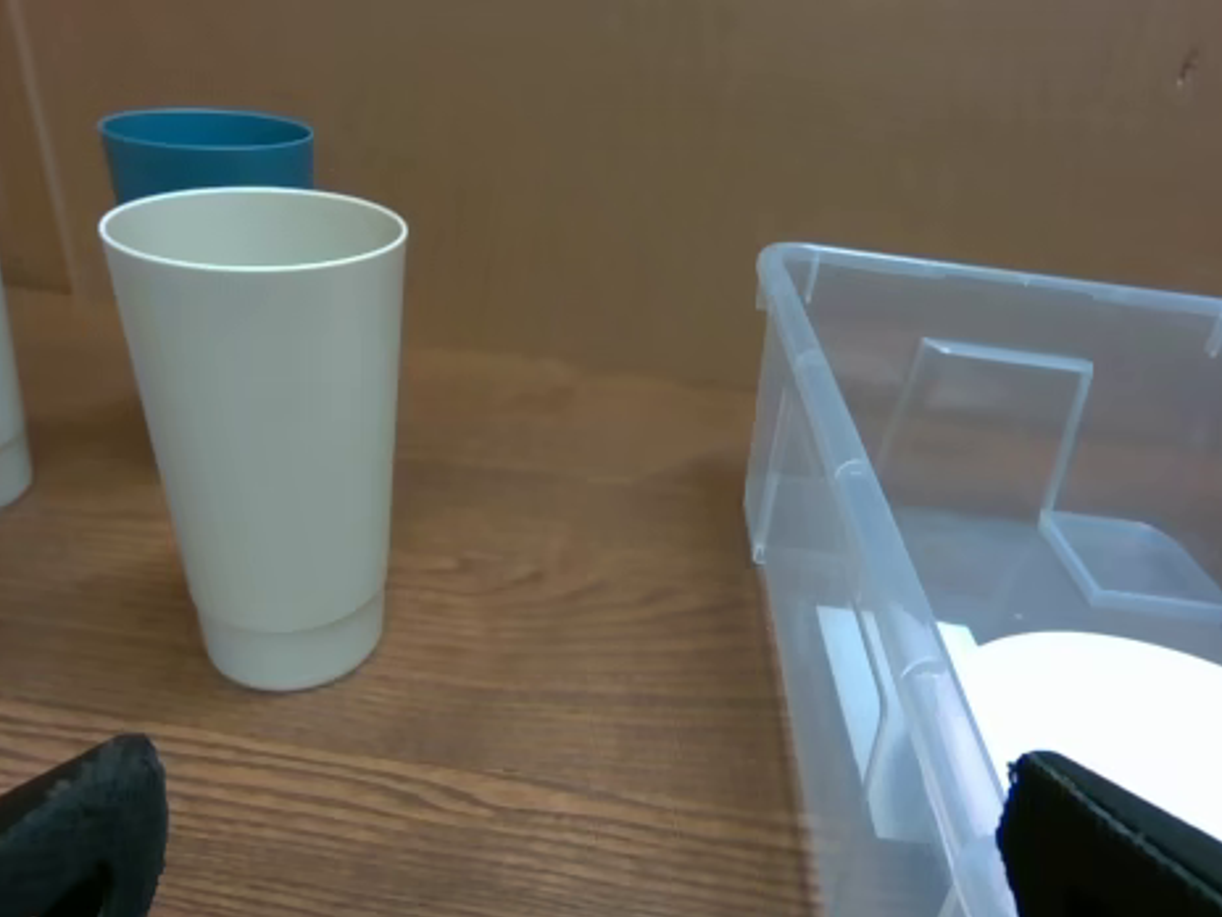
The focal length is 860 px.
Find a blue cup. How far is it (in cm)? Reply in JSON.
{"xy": [151, 167], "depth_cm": 34.7}
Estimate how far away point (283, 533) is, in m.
0.279
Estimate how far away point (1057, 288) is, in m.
0.429
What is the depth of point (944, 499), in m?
0.479
